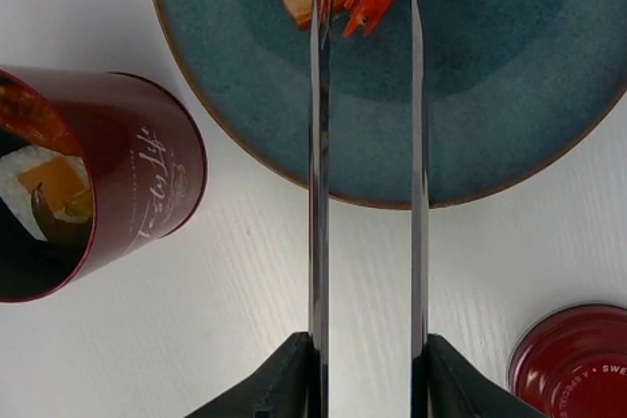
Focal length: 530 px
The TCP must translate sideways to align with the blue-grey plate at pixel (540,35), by 7 centimeters right.
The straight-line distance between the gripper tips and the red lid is 15 centimeters.
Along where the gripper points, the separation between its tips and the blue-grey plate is 14 centimeters.
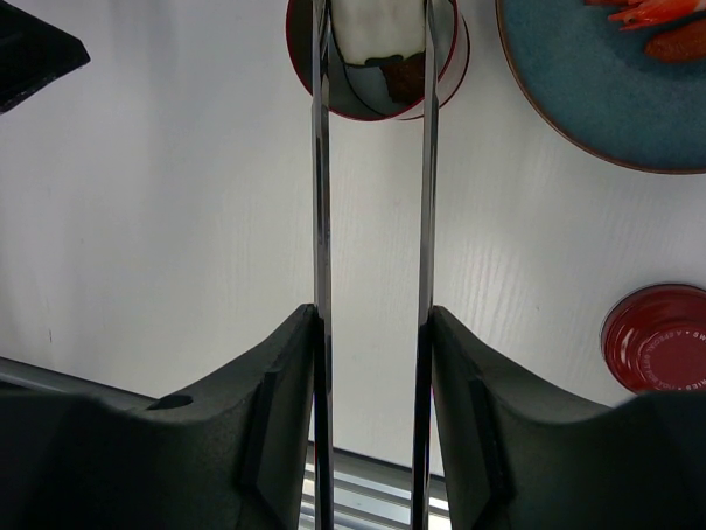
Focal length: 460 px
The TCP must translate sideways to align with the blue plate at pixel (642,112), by 16 centimeters right.
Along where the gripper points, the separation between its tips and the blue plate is 16 centimeters.
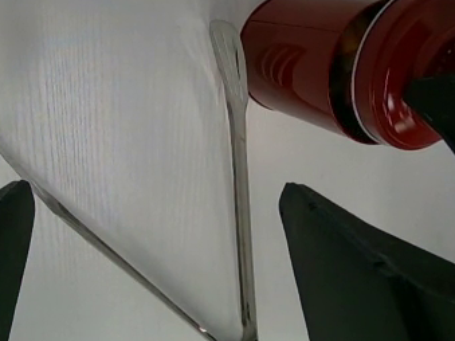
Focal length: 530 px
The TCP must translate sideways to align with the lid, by 13 centimeters right.
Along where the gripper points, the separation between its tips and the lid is 12 centimeters.
